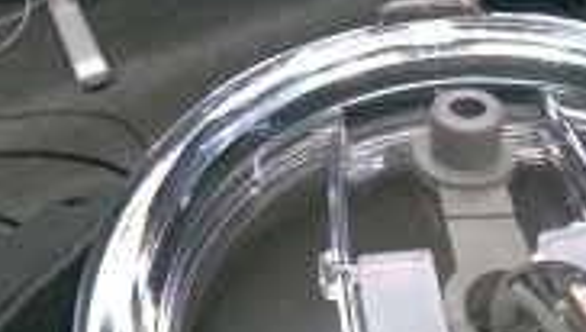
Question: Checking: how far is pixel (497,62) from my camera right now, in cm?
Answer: 10.8 centimetres.

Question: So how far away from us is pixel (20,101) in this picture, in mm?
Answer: 1669 millimetres.

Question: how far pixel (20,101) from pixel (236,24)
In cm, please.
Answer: 51.6 centimetres.

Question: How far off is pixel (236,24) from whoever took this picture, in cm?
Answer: 179.8 centimetres.

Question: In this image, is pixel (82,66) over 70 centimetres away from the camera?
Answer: Yes.

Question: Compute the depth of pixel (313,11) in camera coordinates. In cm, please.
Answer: 179.4 centimetres.

